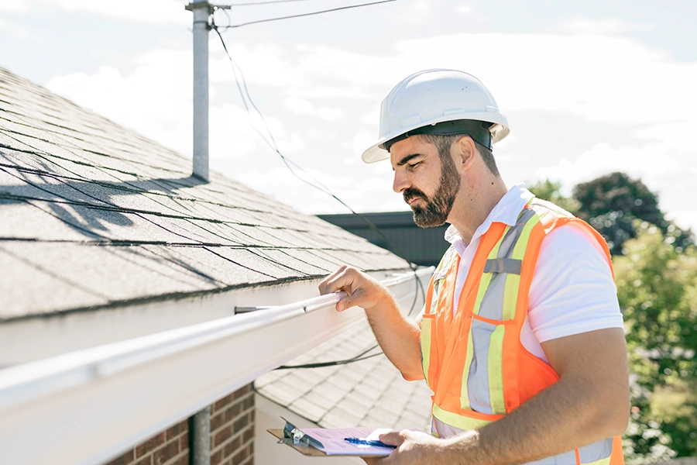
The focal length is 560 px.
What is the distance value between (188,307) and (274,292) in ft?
1.96

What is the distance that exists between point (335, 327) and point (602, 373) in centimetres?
112

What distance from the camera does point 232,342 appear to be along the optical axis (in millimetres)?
1418

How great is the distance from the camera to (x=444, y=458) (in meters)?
1.82

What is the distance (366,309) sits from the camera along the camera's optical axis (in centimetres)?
264

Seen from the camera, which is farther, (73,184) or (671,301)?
(671,301)

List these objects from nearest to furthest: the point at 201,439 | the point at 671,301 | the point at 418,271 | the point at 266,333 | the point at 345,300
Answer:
the point at 266,333 → the point at 345,300 → the point at 201,439 → the point at 418,271 → the point at 671,301

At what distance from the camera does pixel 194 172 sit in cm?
465

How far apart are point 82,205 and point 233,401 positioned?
2.84 metres

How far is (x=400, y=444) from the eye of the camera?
204 centimetres

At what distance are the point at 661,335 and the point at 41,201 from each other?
16.0 m

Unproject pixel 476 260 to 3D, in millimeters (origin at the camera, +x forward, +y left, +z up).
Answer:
(2037, -468, -100)

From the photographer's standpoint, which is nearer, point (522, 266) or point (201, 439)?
point (522, 266)

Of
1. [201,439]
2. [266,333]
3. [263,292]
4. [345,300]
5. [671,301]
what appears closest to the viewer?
[266,333]

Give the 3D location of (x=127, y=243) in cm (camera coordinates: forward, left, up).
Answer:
(164, 65, -3)

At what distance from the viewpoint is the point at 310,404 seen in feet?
16.1

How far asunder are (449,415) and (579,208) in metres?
54.0

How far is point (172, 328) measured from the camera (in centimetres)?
138

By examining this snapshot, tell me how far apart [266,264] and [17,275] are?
4.13 feet

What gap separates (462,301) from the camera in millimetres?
2016

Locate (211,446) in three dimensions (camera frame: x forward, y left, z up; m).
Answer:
(3.90, 0.96, -1.50)

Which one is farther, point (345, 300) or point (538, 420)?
point (345, 300)

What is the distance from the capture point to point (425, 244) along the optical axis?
22.5 meters
